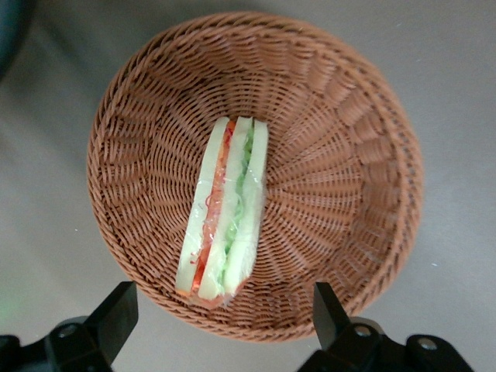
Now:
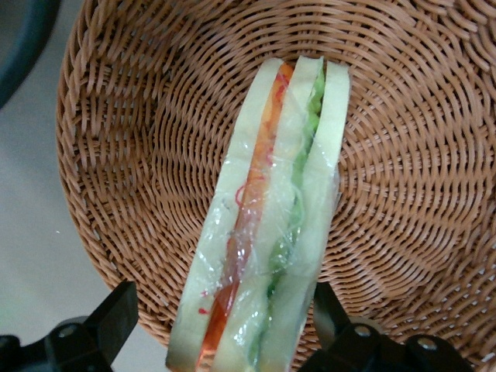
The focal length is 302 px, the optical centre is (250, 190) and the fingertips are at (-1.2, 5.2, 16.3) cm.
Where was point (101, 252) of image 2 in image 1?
[114, 240]
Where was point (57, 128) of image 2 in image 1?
[88, 158]
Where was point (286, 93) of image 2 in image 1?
[231, 140]
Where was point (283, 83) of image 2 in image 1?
[229, 134]
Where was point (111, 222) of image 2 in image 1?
[121, 220]
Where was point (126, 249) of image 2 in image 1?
[131, 238]
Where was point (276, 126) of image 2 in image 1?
[226, 160]
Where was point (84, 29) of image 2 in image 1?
[108, 101]
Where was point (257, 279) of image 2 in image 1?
[220, 243]
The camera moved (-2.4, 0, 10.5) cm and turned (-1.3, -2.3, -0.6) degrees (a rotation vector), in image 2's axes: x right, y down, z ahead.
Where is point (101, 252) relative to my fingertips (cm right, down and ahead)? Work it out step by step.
Match in image 1: (114, 240)
Lens distortion: small
With the camera's turn undone = (114, 240) rotated by (1.3, 2.3, 0.6) degrees = (128, 231)
Parallax in x = 128 - 101 = 27 px
Pixels from centre = 128 - 250 = -122 px
Depth = (focal length * move right - pixels from centre * move ahead) / parallax = (302 * (-2.4) - (-122) * 10.5) / 27 = (-724.8 - (-1281)) / 27 = 556.2 / 27 = 20.6 cm
Right of the camera: about -10.3 cm
Down from the camera: about 4.3 cm
Offset = (right, down, depth) - fingertips = (-10.3, 4.3, 20.6) - (-1.2, 5.2, 16.3) = (-9.1, -0.9, 4.3) cm
Between the fingers? no
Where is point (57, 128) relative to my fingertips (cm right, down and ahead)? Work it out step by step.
Match in image 1: (88, 158)
Lens distortion: small
With the camera's turn undone = (88, 158) rotated by (1.3, 2.3, 0.6) degrees = (103, 150)
Parallax in x = 103 - 57 = 46 px
Pixels from centre = 103 - 250 = -147 px
Depth = (focal length * move right - pixels from centre * move ahead) / parallax = (302 * (-2.4) - (-147) * 10.5) / 46 = (-724.8 - (-1543.5)) / 46 = 818.7 / 46 = 17.8 cm
Right of the camera = (x - centre x) * depth / focal length = (57 - 250) * 17.8 / 302 = -11.4 cm
Down from the camera = (y - centre y) * depth / focal length = (128 - 190) * 17.8 / 302 = -3.7 cm
Offset = (right, down, depth) - fingertips = (-11.4, -3.7, 17.8) - (-1.2, 5.2, 16.3) = (-10.2, -8.9, 1.5) cm
Between the fingers? no
